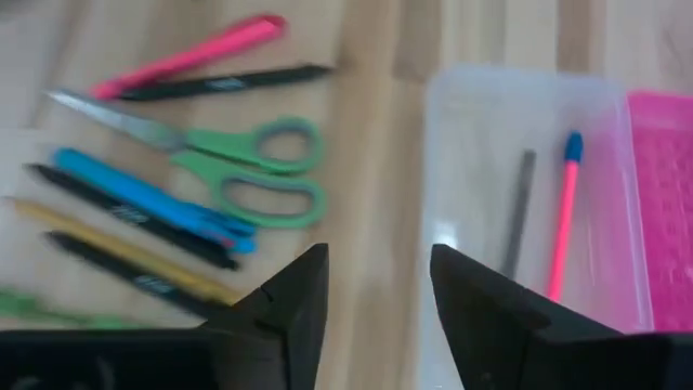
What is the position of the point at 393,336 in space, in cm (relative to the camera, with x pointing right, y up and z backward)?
(3.0, -8.7, -22.2)

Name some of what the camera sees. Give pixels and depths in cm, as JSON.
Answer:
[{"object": "grey stick", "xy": [515, 217], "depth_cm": 24.4}, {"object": "blue cap", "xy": [574, 147], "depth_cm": 24.7}]

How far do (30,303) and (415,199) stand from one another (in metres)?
0.239

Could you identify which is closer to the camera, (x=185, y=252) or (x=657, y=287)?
(x=185, y=252)

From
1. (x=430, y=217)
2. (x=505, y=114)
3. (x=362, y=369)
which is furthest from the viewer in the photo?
(x=505, y=114)

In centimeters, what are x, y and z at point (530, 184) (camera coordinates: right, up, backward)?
(13.1, 1.0, -25.0)

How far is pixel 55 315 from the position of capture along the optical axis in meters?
0.199

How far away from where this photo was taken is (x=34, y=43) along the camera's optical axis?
0.774 feet

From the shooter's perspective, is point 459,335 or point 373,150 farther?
point 373,150

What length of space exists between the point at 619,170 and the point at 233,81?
0.263 m

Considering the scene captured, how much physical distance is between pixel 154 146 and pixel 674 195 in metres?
0.374

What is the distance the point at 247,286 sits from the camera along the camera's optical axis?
21.8 centimetres

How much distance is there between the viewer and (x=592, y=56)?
285 mm

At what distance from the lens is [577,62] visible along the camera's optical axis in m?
0.282

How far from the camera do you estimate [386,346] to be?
22.0 cm

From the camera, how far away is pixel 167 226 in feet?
0.701

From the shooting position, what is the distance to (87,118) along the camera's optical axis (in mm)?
229

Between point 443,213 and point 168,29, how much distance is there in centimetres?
23.4
